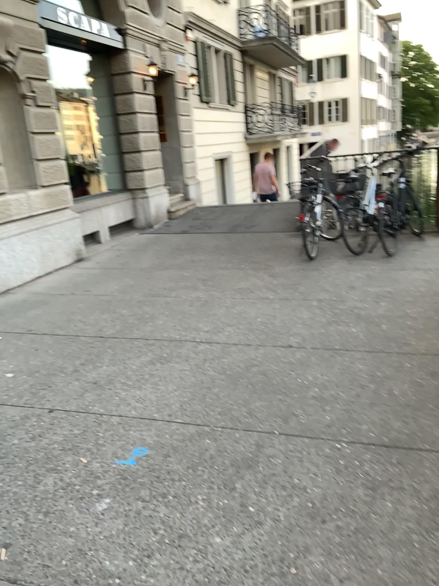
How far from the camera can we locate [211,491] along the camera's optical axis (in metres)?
2.24

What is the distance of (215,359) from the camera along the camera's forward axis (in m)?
3.59

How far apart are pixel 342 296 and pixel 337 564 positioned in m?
3.10

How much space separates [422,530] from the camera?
1.96 meters

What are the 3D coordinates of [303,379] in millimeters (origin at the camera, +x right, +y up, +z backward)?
(517, -533, -3208)

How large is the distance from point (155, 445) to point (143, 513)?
19.3 inches

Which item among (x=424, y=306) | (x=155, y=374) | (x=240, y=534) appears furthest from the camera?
(x=424, y=306)

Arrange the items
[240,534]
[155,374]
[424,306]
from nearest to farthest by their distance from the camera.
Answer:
[240,534] < [155,374] < [424,306]

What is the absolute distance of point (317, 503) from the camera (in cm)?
212

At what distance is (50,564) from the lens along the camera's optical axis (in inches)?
74.7

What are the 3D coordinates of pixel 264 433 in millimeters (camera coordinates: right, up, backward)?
(229, -713, -2650)

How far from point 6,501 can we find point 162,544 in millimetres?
772

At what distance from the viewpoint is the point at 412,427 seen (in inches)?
103

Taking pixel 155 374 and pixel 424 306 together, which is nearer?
pixel 155 374

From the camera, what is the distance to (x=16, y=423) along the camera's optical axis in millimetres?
2895

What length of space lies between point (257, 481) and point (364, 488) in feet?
1.48

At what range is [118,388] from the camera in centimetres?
324

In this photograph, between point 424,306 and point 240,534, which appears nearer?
point 240,534

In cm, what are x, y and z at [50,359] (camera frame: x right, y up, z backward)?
(-122, -49, -376)

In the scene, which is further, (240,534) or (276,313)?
(276,313)

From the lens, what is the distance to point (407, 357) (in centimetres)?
341

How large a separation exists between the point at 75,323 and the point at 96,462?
7.27 ft

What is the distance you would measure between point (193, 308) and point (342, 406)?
82.3 inches
